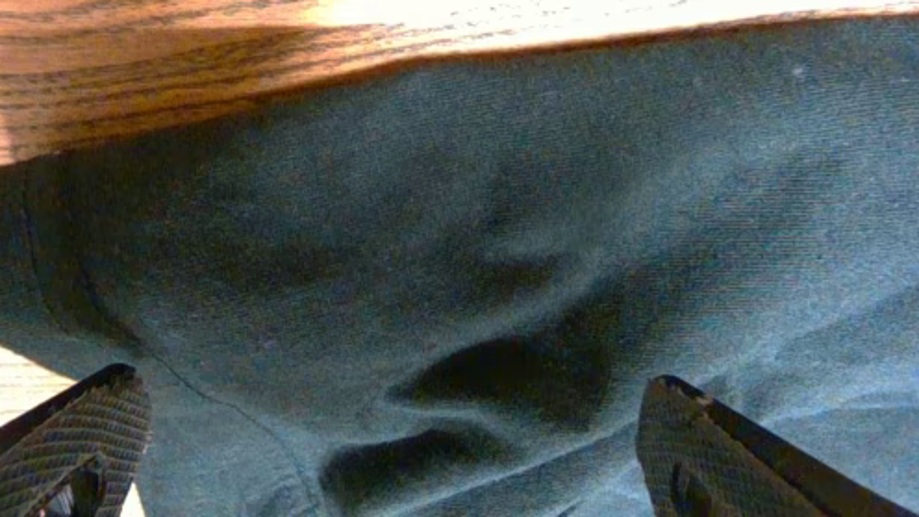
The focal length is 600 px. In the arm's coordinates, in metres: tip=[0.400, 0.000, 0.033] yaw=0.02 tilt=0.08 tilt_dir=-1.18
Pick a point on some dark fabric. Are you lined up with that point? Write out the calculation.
Dark fabric: at (399, 267)
Going straight down, the gripper lands at: (386, 281)
Offset right in the image ≈ 0.003 m
Offset up in the image ≈ 0.002 m
Image right, in the arm's axes = (cos(yaw), sin(yaw)) = (cos(0.02), sin(0.02)) = (1.000, 0.020)
Image up, in the arm's axes = (-sin(yaw), cos(yaw)) = (-0.020, 1.000)
Move = offset right × image right + offset up × image up = 0.003 × (1.000, 0.020) + 0.002 × (-0.020, 1.000) = (0.003, 0.002) m
New position = tip + move = (0.400, 0.000) + (0.003, 0.002) = (0.403, 0.002) m
Length of the move = √(0.003² + 0.002²) = 0.004 m
Lined up (within 0.02 m)? 0.004 < 0.02, so yes
